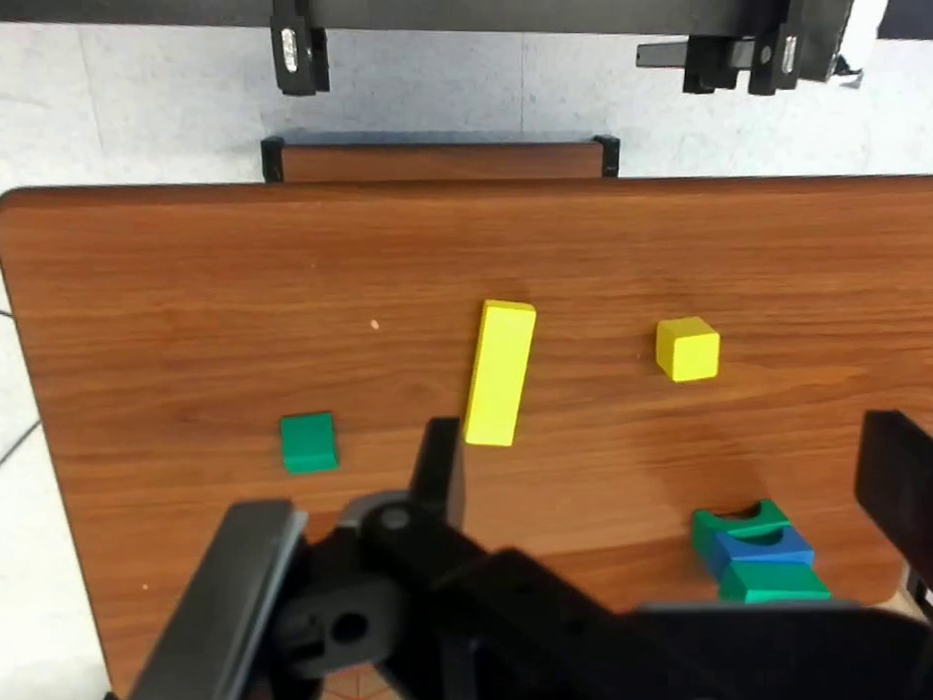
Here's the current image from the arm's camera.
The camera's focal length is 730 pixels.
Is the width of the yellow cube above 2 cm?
Yep
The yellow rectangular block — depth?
Approximately 43.9 cm
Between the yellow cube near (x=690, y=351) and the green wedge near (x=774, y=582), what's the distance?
Approximately 15.7 cm
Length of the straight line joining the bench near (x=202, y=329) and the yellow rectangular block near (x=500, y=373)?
Approximately 17.1 cm
